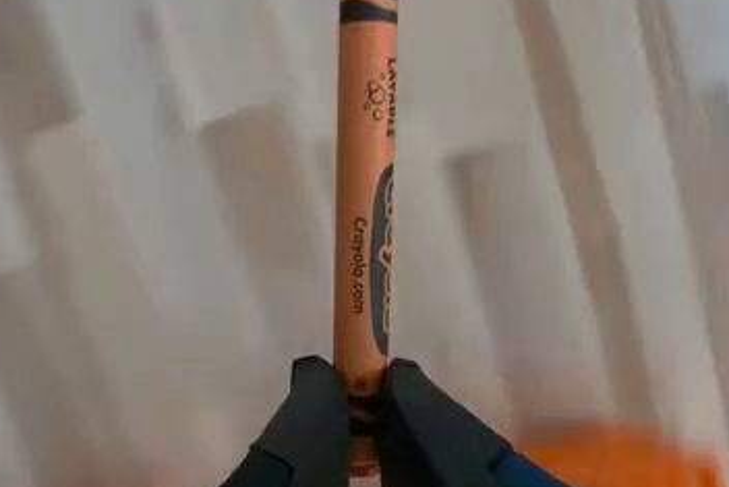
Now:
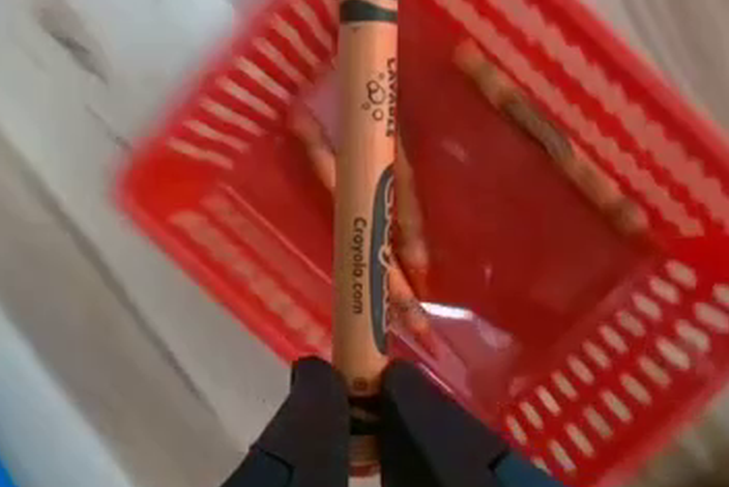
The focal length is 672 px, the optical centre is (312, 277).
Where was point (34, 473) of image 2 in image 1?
out of view
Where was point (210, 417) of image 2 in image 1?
out of view
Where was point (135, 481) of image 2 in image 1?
out of view
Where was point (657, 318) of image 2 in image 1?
out of view
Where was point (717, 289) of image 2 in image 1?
out of view
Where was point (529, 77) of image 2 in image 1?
out of view
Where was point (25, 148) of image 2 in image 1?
out of view
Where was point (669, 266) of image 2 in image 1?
out of view
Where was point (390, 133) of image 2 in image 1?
moved
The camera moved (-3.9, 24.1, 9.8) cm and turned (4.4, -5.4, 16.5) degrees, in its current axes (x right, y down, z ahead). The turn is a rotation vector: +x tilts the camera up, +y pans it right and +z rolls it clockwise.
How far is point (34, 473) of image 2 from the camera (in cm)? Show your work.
Same point in image 1: out of view, so can't triangulate
Depth ~ 25.4 cm
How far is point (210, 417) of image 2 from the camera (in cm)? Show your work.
Same point in image 1: out of view, so can't triangulate
Depth ~ 24.3 cm
